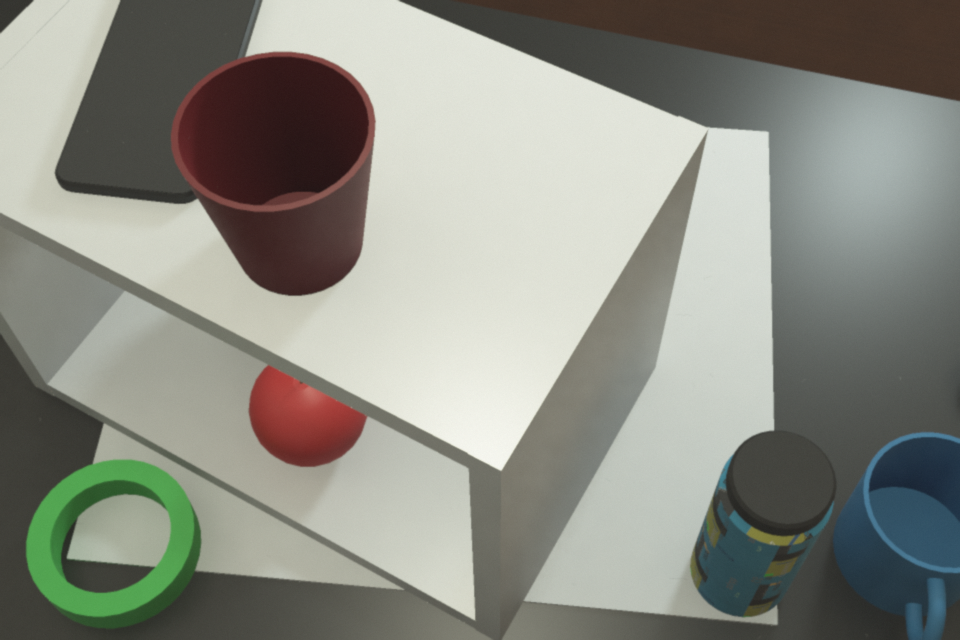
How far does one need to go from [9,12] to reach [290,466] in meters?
0.506

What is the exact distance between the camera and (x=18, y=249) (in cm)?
78.8

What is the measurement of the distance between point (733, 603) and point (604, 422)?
0.135m

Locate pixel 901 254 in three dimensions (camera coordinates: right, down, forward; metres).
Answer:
(0.311, -0.048, 0.952)

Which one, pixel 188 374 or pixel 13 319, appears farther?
pixel 188 374

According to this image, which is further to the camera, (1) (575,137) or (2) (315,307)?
(1) (575,137)

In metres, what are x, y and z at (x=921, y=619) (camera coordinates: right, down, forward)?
(0.270, 0.183, 0.789)

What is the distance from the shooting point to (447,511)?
831 mm

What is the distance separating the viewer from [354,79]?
0.582 metres

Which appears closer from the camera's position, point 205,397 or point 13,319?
point 13,319

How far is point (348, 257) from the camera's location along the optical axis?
619 mm

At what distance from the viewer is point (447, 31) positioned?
0.716 m

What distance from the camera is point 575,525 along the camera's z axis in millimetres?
844

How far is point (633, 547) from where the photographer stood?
83.6 cm

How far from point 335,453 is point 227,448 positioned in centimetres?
8.7

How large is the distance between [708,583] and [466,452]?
0.270m

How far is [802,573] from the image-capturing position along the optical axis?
82.8 centimetres
